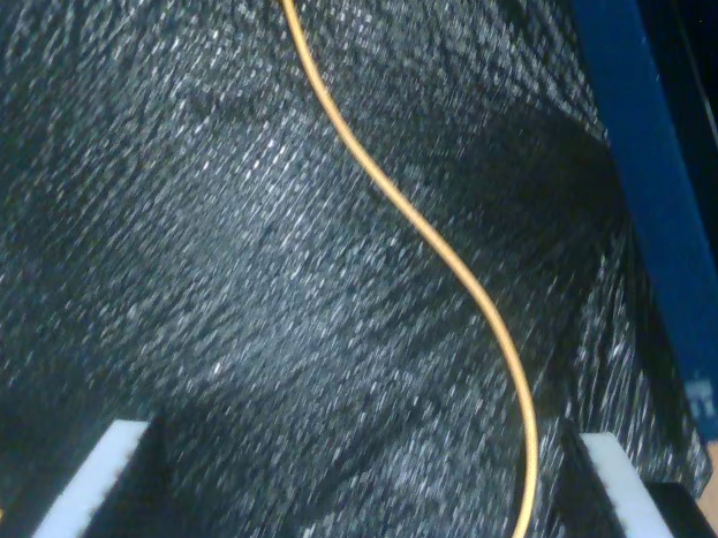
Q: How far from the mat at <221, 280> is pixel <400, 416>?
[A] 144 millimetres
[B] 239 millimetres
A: A
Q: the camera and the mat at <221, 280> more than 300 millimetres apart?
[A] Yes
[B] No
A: A
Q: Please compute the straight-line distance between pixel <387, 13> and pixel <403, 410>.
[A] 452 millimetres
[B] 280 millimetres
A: B
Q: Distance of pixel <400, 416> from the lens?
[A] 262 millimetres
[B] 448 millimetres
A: B
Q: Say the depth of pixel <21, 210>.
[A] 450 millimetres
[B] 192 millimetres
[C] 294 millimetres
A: A
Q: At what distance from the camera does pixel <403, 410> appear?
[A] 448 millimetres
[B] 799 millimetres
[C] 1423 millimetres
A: A
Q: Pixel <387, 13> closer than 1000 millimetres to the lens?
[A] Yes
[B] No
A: A
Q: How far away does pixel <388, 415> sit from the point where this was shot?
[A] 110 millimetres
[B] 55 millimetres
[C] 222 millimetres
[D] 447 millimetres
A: D
